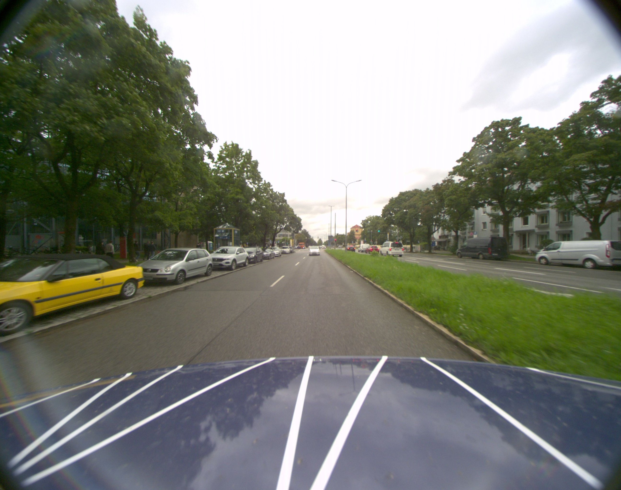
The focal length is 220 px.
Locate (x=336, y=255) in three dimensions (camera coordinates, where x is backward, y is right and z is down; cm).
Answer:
(-2645, 301, 100)

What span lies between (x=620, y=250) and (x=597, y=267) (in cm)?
146

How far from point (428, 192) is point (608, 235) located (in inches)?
899

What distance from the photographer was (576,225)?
25.6 meters

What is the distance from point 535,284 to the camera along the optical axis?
28.4ft

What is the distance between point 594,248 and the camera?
1451 centimetres

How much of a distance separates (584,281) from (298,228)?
43.5 meters

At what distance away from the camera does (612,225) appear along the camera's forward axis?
73.9 ft

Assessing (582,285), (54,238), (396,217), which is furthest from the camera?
(396,217)

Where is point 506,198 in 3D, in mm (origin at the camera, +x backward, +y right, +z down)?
(-23567, 21057, -5278)

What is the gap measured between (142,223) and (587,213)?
36.5 meters

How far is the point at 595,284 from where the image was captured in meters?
8.73

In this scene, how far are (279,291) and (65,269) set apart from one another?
5505mm

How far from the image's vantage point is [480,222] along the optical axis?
4063 centimetres

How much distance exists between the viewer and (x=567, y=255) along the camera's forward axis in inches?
629

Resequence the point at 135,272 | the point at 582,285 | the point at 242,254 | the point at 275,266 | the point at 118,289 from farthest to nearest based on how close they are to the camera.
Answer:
the point at 275,266 > the point at 242,254 > the point at 582,285 > the point at 135,272 > the point at 118,289

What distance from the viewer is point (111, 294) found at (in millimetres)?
5864

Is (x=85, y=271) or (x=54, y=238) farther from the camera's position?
(x=54, y=238)

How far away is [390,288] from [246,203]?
28267mm

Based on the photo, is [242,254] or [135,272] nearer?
[135,272]

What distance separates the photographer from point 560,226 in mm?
27313

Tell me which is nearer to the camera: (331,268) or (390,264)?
(390,264)

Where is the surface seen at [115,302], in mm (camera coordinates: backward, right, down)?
(-6551, -5884, 1665)
